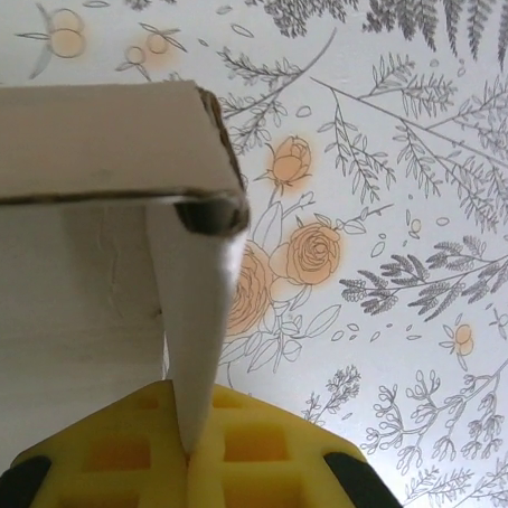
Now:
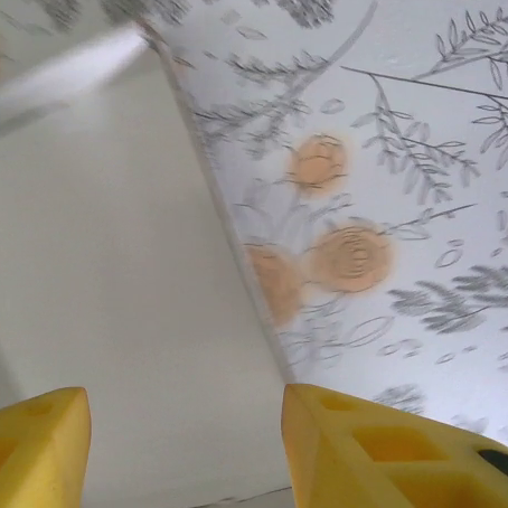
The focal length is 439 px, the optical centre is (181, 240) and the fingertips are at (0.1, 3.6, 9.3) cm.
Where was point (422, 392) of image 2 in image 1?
[358, 371]
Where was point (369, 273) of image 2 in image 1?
[326, 265]
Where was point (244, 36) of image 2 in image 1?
[235, 32]
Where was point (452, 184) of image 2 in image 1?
[380, 187]
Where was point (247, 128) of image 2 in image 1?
[234, 122]
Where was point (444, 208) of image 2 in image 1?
[375, 207]
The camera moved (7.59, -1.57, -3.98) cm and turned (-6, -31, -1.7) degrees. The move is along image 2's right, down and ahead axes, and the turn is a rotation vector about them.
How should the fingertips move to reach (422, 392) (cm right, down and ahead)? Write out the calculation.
Same point in image 1: (358, 371)
Lens distortion: small
Corrected for the turn = (358, 371) rotated by (6, 31, 1.7) degrees = (739, 387)
Parallax in x = 739 - 422 = 317 px
Pixels from centre = 739 - 181 = 558 px
Depth = (focal length * move right - pixels from centre * move ahead) / parallax = (439 * 7.59 - 558 * (-3.98)) / 317 = (3332.01 - (-2220.84)) / 317 = 5552.85 / 317 = 17.5 cm
Right of the camera ~ 9.8 cm
Down from the camera ~ 6.1 cm
From the fingertips = (right, down, depth) - fingertips = (9.8, 6.1, 17.5) - (0.1, 3.6, 9.3) = (9.7, 2.5, 8.2) cm
Between the fingers? no
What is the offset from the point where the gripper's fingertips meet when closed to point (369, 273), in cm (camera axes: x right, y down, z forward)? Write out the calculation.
Same point in image 1: (326, 265)
Lens distortion: small
Corrected for the turn = (326, 265) rotated by (6, 31, 1.7) degrees = (690, 229)
Parallax in x = 690 - 369 = 321 px
Pixels from centre = 690 - 181 = 509 px
Depth = (focal length * move right - pixels from centre * move ahead) / parallax = (439 * 7.59 - 509 * (-3.98)) / 321 = (3332.01 - (-2025.82)) / 321 = 5357.83 / 321 = 16.7 cm
Right of the camera = (x - centre x) * depth / focal length = (369 - 181) * 16.7 / 439 = 7.2 cm
Down from the camera = (y - centre y) * depth / focal length = (273 - 240) * 16.7 / 439 = 1.3 cm
From the fingertips = (right, down, depth) - fingertips = (7.2, 1.3, 16.7) - (0.1, 3.6, 9.3) = (7.1, -2.3, 7.4) cm
Between the fingers? no
